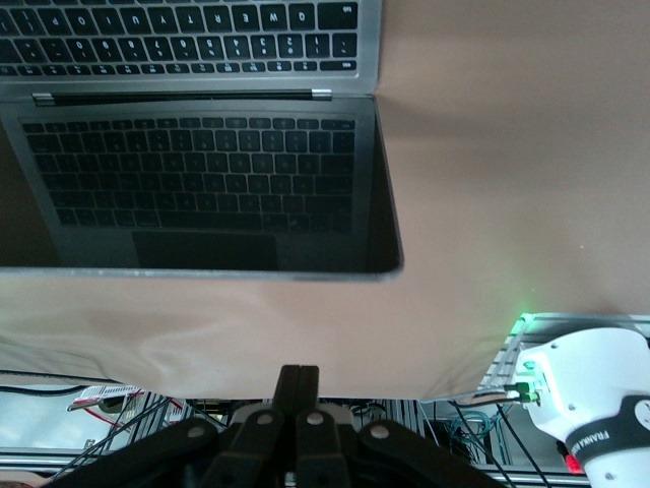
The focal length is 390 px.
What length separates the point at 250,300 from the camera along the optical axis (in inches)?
19.59

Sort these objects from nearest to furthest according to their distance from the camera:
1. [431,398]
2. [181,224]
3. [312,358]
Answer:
[181,224]
[312,358]
[431,398]

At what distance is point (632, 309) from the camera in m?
0.489

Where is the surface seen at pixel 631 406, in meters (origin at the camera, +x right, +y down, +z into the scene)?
(0.342, 0.181, 0.438)

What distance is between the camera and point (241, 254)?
169 mm

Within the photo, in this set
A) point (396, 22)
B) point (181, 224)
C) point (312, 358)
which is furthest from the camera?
point (312, 358)

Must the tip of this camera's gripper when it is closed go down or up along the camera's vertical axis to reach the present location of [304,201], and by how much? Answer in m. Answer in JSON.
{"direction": "up", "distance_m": 0.082}

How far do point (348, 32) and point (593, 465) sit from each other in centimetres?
52.0

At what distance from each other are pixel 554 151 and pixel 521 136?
0.036m

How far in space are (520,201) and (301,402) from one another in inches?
12.78

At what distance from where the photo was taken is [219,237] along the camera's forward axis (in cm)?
18.0

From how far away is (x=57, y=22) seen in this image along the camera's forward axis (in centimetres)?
26.7

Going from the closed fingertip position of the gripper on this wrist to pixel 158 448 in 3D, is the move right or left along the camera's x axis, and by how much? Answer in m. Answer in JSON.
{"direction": "left", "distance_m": 0.033}

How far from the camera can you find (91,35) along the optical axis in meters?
0.271

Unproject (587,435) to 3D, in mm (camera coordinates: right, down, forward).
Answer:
(302, 221, 452)

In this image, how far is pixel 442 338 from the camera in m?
0.547

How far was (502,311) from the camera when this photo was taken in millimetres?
499

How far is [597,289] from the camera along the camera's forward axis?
0.463 meters

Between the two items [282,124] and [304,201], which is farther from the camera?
[282,124]

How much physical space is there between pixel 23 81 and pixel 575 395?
64.5cm

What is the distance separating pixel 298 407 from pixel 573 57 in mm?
305

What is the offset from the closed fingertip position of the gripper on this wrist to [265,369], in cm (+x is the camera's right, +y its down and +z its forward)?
(-8.8, 13.9, 46.5)

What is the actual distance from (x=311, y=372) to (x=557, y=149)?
30.2cm

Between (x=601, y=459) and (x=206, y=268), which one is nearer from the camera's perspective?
(x=206, y=268)

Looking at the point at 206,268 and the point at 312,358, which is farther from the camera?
the point at 312,358

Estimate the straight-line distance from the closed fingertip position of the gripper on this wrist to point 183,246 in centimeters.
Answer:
8.1

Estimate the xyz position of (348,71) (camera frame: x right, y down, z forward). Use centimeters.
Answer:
(1.6, -12.7, 28.5)
